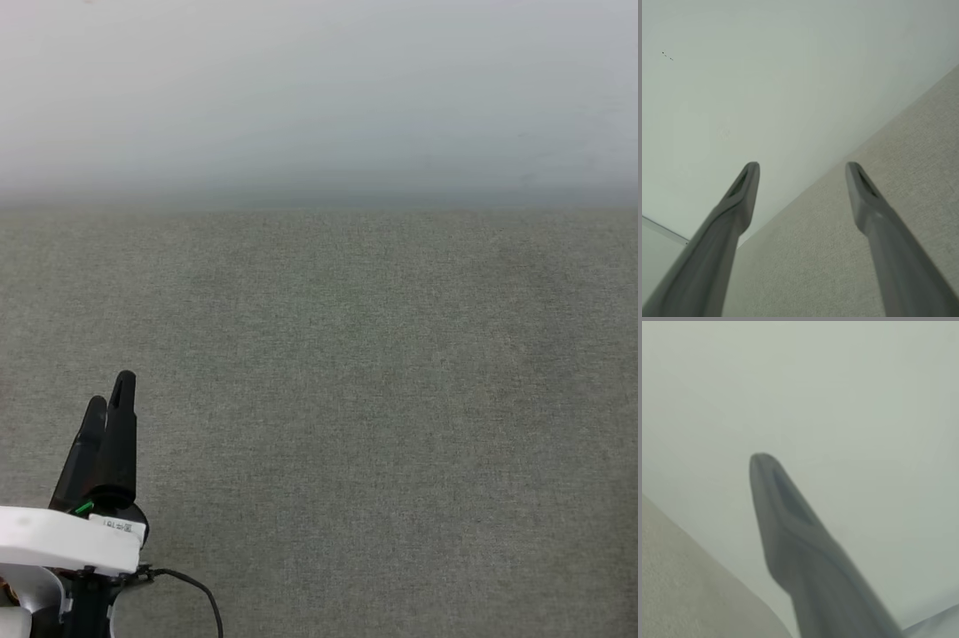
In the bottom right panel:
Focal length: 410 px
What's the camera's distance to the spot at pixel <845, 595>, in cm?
I'd say 7.4 cm.
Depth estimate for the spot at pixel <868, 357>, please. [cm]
Roughly 72.5 cm.
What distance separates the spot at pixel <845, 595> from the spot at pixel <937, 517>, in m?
I get 1.037 m.
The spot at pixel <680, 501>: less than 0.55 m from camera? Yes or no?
No
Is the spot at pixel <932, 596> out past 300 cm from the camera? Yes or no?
No
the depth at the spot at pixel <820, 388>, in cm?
About 72.6 cm from the camera.
